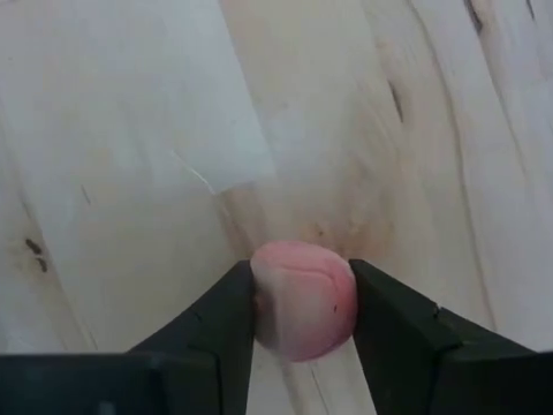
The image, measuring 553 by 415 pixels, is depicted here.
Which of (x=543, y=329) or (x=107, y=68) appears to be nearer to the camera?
(x=107, y=68)

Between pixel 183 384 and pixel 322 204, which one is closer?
pixel 183 384

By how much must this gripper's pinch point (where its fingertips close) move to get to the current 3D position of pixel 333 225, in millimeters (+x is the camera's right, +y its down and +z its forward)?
(11, -14, 8)

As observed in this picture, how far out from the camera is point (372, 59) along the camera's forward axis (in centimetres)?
12.0

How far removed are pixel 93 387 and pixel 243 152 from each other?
86mm

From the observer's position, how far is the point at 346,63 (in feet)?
0.390

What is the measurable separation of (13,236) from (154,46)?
68mm

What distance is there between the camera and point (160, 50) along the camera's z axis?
110 millimetres

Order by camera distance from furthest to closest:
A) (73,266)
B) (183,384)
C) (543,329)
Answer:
(543,329) → (73,266) → (183,384)

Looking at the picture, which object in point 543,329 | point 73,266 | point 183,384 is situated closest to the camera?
point 183,384

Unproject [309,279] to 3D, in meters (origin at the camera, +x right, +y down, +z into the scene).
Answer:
(0.008, 0.018, 0.096)

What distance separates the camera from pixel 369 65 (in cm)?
12.0

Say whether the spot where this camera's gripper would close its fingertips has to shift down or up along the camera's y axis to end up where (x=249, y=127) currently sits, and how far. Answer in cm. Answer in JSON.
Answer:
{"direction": "up", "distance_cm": 4.4}

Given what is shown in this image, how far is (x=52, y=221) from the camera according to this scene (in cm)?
10.5

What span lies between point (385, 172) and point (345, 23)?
4.9cm

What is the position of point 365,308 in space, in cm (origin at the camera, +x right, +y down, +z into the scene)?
(2.1, 2.4, 8.9)

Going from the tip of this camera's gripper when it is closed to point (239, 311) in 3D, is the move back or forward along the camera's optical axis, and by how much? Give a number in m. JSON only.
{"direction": "back", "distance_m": 0.035}

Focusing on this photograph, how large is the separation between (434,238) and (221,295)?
3.01 inches

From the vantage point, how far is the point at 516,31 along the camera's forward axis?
0.128 m

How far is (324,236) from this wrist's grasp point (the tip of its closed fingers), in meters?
0.015

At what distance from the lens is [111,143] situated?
0.108 meters

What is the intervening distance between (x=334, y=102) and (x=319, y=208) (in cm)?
3.4

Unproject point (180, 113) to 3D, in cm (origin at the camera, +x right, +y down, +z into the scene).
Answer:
(-2.9, -2.8, 11.1)

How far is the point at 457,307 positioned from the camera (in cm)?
12.3

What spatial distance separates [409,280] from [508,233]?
0.038m

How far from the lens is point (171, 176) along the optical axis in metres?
0.110
